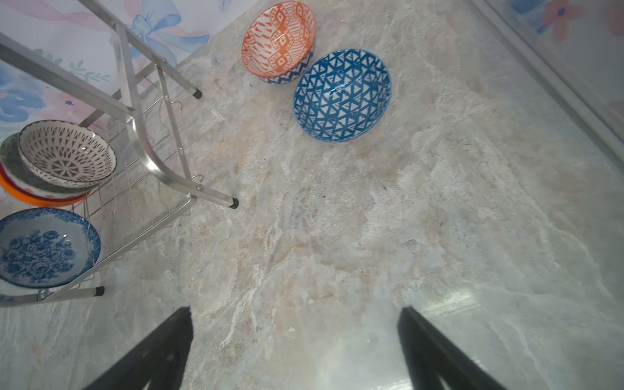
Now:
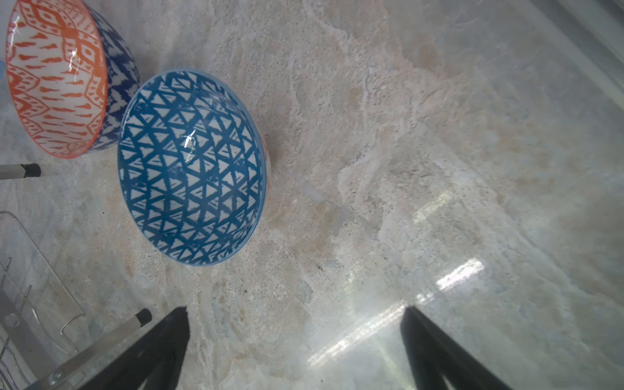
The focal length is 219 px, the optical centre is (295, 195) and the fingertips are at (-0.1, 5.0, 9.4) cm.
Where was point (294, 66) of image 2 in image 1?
[402, 76]
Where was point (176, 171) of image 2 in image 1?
[314, 106]
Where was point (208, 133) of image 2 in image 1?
[341, 93]
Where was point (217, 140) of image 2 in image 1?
[344, 99]
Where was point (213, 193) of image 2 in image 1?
[329, 126]
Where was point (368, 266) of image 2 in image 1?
[419, 192]
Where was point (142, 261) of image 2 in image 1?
[250, 165]
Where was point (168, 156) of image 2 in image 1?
[315, 96]
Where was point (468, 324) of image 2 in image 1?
[481, 240]
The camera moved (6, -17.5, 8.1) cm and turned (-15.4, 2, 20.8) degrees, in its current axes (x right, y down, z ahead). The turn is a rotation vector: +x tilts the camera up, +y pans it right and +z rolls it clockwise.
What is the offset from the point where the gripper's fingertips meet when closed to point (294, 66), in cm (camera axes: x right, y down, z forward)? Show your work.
Match in image 1: (402, 76)
Lens distortion: small
With the camera's turn undone = (402, 76) rotated by (15.4, -2, -20.8) degrees = (345, -52)
Shift in y = -52 - 66 = -118 px
Pixels from centre = -52 - 195 = -247 px
Depth = (focal length × move down - pixels from centre × move ahead) / shift = (219 × (-17.5) - (-247) × 8.1) / (-118) = (-3832.5 - (-2000.7)) / (-118) = -1831.8 / (-118) = 15.5 cm
Right of the camera ≈ -0.1 cm
Down from the camera ≈ -8.6 cm
From the fingertips = (right, down, depth) - fingertips = (-0.1, -8.6, 15.5) - (-0.1, 5.0, 9.4) = (0.0, -13.6, 6.1) cm
Is that point where the fingertips would close? no
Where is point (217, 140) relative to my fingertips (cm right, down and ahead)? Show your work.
Match in image 1: (344, 99)
Lens distortion: small
With the camera's turn undone = (344, 99) rotated by (15.4, -2, -20.8) degrees = (289, 6)
Shift in y = 6 - 140 = -134 px
Pixels from centre = 6 - 195 = -189 px
Depth = (focal length × move down - pixels from centre × move ahead) / shift = (219 × (-17.5) - (-189) × 8.1) / (-134) = (-3832.5 - (-1530.9)) / (-134) = -2301.6 / (-134) = 17.2 cm
Right of the camera ≈ -6.1 cm
Down from the camera ≈ -4.0 cm
From the fingertips = (right, down, depth) - fingertips = (-6.1, -4.0, 17.2) - (-0.1, 5.0, 9.4) = (-6.0, -9.0, 7.8) cm
Is that point where the fingertips would close? no
